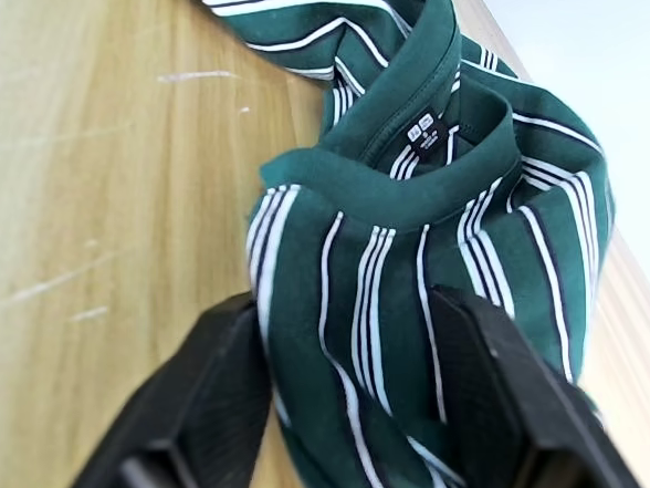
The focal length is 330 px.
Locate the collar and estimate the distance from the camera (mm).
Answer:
(408, 195), 124 mm

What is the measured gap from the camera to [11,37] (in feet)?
0.360

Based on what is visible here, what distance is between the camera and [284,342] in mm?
80

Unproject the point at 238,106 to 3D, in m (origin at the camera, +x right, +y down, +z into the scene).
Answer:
(-0.036, -0.056, 0.144)

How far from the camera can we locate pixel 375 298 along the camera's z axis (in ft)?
0.350

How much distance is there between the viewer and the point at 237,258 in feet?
0.354

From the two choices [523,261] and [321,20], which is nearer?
[523,261]

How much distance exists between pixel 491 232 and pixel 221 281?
94mm

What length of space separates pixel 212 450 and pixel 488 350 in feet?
0.179

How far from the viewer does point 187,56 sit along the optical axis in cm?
14.3

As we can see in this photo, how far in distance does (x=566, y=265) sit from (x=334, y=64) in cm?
13.1

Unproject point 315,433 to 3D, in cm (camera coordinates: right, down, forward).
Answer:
(-0.2, 4.3, 7.3)

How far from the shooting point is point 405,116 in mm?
146

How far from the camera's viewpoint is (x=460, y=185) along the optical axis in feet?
0.425

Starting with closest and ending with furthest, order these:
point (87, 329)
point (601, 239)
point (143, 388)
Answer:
point (143, 388) < point (87, 329) < point (601, 239)

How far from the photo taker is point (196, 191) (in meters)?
0.115

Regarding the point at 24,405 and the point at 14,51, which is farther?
the point at 14,51

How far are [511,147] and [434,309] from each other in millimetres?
83
